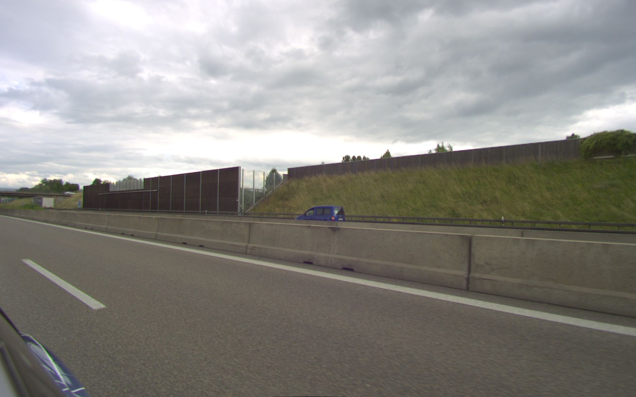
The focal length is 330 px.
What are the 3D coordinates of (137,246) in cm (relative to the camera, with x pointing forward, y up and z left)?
(1158, -168, 616)

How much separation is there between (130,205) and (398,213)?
60160 mm

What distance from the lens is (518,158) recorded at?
1290 inches

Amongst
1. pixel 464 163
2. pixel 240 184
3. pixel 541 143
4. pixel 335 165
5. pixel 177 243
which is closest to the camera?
pixel 177 243

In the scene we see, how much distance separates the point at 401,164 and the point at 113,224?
3269 centimetres

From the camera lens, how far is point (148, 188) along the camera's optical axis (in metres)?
64.5

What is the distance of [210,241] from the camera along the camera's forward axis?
10.7 metres

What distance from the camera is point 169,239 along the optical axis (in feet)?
40.9

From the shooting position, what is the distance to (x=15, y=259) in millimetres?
9044

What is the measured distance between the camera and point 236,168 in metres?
45.2

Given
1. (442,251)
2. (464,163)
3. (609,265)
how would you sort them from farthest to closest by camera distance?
1. (464,163)
2. (442,251)
3. (609,265)

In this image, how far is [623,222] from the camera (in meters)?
22.0

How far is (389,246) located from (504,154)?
3298 centimetres

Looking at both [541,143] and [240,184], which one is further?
[240,184]

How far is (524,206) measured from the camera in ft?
88.4

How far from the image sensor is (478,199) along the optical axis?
1197 inches

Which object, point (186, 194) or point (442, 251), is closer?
point (442, 251)

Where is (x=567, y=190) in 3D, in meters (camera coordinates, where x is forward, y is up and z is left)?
(26.67, 0.57, -20.50)

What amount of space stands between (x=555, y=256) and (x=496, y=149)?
33.7 metres

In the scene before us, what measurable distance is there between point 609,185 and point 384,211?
59.4ft

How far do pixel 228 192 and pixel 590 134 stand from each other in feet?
132

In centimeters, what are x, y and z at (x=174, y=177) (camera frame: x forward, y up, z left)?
(5738, 330, 2411)
